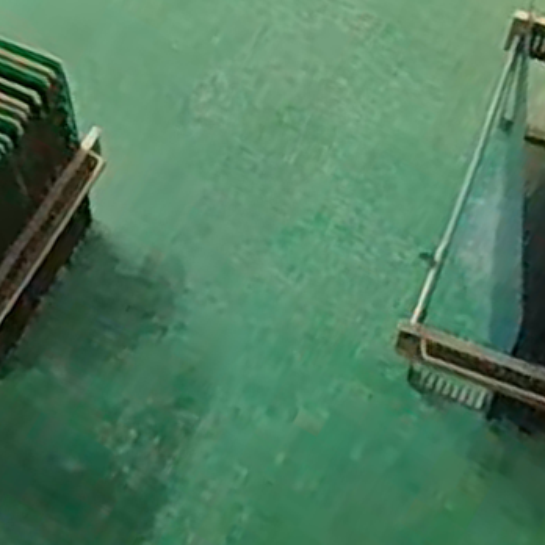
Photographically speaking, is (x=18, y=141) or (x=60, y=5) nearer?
(x=18, y=141)

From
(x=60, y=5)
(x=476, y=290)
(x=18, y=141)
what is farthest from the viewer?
(x=60, y=5)

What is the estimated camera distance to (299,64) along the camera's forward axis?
222.1 centimetres

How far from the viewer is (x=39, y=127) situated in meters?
1.574

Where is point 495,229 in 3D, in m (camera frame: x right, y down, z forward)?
(0.402, -0.078, 1.949)

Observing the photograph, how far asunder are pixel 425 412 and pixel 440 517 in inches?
6.80

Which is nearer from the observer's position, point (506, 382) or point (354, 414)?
point (506, 382)

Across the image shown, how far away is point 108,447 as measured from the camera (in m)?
1.741

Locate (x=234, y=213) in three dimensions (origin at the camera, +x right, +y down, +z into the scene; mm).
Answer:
(-74, -112, 2034)

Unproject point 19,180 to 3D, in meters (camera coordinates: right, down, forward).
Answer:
(-0.375, -0.136, 1.566)

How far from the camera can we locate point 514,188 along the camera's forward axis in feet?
6.385

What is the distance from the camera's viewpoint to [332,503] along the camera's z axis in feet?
5.535

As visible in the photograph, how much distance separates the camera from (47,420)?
176.5 cm

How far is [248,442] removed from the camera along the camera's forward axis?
1.747 meters

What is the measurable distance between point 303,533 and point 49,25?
1222mm

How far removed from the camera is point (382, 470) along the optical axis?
1722mm

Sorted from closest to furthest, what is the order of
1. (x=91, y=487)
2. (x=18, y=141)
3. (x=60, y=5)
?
1. (x=18, y=141)
2. (x=91, y=487)
3. (x=60, y=5)

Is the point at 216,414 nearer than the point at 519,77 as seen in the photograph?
Yes

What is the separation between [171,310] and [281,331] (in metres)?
0.200

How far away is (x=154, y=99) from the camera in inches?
85.02

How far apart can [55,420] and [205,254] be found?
42.6 cm

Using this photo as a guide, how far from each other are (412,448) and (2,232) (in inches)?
28.94

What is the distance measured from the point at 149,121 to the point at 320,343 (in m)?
0.607
